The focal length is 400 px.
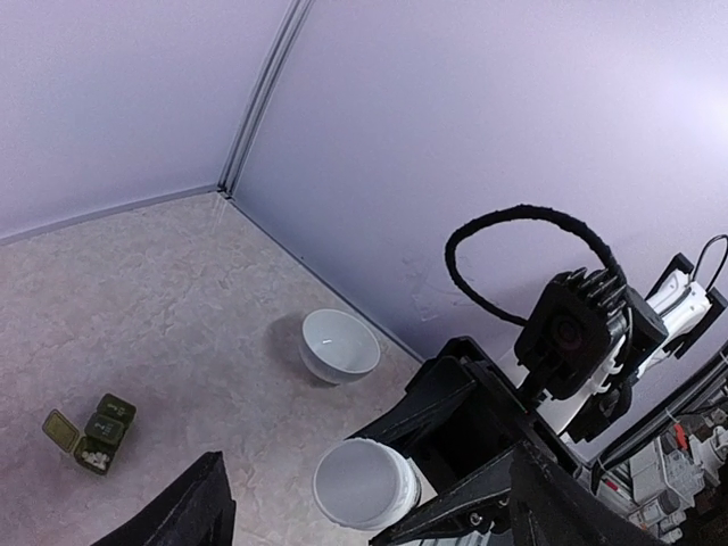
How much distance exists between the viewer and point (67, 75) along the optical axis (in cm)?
41.0

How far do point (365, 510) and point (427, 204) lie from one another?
2.084 feet

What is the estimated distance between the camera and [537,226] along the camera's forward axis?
2.029 feet

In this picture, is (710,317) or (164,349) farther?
(164,349)

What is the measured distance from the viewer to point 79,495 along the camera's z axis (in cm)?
28.5

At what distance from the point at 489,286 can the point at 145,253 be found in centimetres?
58.9

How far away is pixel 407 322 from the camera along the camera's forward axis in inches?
31.21

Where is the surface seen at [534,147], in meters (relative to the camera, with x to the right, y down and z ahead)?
(0.269, -0.202, 0.583)

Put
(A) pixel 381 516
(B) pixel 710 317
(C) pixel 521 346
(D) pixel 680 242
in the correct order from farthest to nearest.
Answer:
1. (D) pixel 680 242
2. (B) pixel 710 317
3. (C) pixel 521 346
4. (A) pixel 381 516

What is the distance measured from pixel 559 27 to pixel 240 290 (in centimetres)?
66.7

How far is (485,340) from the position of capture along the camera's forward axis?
28.50 inches

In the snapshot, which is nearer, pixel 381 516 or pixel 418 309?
pixel 381 516

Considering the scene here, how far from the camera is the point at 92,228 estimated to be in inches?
22.04

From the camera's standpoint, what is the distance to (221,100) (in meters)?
0.712

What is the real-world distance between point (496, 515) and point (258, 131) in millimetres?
846

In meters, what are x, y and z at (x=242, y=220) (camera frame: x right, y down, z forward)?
(-0.249, -0.109, 0.788)

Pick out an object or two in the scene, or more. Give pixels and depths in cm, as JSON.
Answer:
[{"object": "white bowl", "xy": [339, 345], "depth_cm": 59.6}]

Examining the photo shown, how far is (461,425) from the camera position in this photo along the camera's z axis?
18.8 cm
